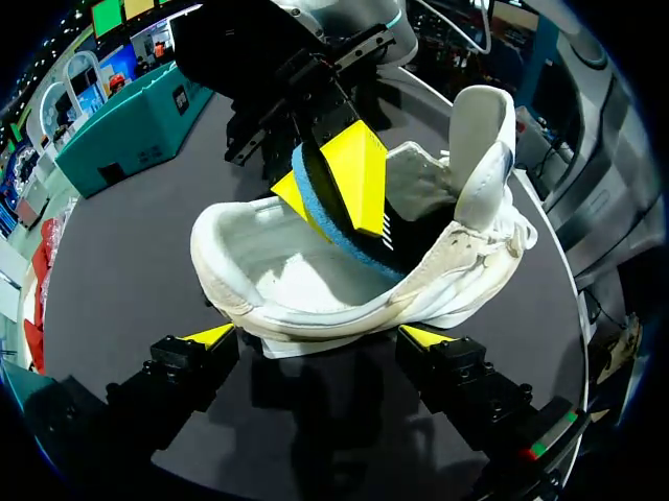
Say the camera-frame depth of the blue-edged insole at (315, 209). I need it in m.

about 0.079 m

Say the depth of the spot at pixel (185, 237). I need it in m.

about 0.213 m

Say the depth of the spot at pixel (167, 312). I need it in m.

about 0.172 m

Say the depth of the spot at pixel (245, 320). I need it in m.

about 0.090 m

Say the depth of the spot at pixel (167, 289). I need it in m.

about 0.183 m

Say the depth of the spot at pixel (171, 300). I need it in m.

about 0.178 m

